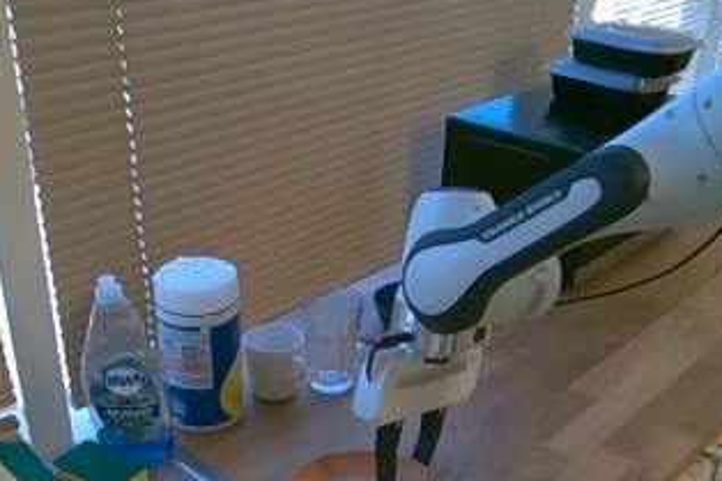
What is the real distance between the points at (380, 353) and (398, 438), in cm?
11.8
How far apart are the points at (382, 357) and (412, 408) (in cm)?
8.5
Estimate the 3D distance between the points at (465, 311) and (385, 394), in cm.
16.1
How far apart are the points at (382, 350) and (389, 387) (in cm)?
4.0
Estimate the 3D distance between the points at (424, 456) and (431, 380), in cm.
11.3
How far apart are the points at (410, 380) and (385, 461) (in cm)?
10.2
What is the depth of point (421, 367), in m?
1.02
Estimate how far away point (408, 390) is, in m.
1.02
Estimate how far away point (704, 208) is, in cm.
76.4
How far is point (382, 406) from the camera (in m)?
0.99
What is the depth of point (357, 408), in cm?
100.2
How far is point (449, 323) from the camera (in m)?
0.88
